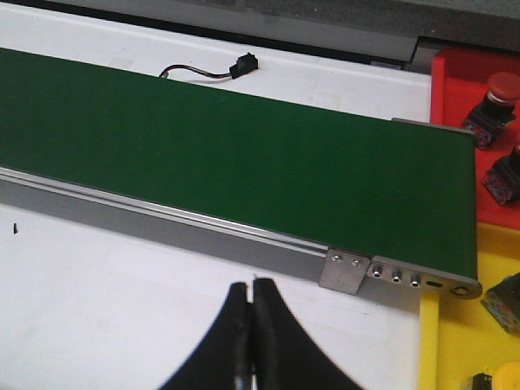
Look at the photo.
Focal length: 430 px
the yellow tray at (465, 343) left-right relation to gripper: right
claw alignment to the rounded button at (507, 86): right by 24.8cm; up by 2.6cm
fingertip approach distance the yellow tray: 19.3cm
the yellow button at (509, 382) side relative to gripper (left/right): right
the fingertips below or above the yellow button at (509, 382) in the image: above
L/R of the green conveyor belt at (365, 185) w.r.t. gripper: right
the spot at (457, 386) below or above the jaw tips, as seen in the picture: below
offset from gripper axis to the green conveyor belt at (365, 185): right by 9.5cm; down by 4.7cm
